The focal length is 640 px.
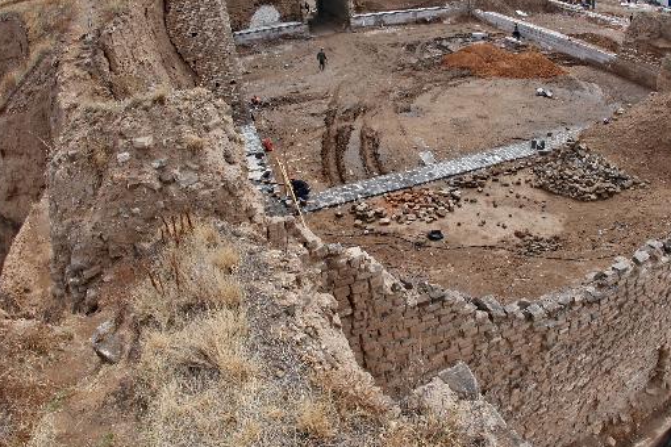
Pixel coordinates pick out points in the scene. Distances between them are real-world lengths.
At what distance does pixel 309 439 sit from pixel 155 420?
3.08 feet

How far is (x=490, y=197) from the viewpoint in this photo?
13.0 meters

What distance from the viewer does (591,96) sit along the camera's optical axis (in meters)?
18.8

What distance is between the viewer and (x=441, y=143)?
15.9 m

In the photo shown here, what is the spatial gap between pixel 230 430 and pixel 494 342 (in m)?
3.24

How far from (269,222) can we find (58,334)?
1725 mm

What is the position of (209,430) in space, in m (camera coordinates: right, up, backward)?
(-0.67, -1.13, -3.74)

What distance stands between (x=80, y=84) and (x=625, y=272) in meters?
8.08

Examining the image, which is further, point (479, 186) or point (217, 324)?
point (479, 186)

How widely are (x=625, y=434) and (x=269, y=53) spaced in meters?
19.6

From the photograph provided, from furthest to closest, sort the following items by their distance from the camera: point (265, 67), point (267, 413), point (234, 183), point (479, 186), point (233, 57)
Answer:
point (265, 67) > point (233, 57) > point (479, 186) > point (234, 183) > point (267, 413)

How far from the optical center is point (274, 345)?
429cm

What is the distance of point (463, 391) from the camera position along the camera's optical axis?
14.0 ft

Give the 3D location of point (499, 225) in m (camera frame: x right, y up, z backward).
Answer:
(3.11, -0.04, -11.99)

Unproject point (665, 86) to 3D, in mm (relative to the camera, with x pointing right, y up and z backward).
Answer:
(9832, 4090, -18024)

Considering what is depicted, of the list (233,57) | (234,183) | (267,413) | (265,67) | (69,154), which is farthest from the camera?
(265,67)

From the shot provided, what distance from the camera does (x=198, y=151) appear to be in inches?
258

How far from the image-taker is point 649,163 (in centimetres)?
1347

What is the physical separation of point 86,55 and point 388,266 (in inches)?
238

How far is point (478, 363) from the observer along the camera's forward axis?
6196 millimetres

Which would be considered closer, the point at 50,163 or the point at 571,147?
the point at 50,163

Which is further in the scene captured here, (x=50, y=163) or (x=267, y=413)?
(x=50, y=163)

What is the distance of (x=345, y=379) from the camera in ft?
13.2
